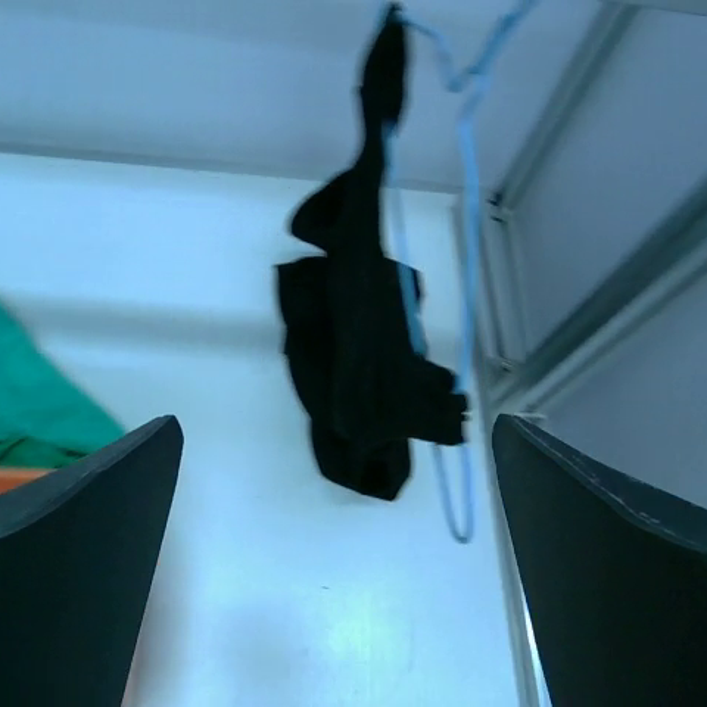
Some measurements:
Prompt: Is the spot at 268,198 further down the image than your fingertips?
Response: no

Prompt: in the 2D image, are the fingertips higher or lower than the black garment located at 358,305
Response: lower

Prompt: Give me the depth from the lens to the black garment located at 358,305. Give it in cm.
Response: about 42.6 cm

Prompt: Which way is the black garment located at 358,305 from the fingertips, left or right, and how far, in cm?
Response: right 1.6 cm

